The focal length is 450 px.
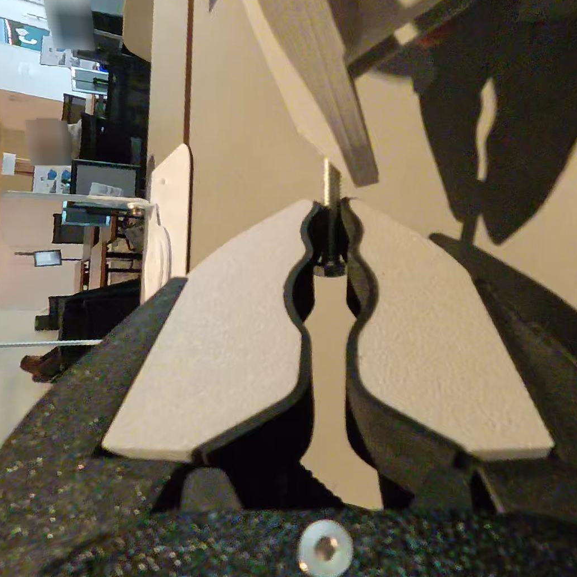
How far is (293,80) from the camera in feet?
0.300

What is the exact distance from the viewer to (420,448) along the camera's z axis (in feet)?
0.221

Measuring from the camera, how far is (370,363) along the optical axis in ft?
0.257

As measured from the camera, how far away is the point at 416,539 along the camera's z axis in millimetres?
53

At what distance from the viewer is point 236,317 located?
8.9 cm

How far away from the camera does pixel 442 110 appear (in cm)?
14.8

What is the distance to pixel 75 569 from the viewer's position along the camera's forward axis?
5.4cm

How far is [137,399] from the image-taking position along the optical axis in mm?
75
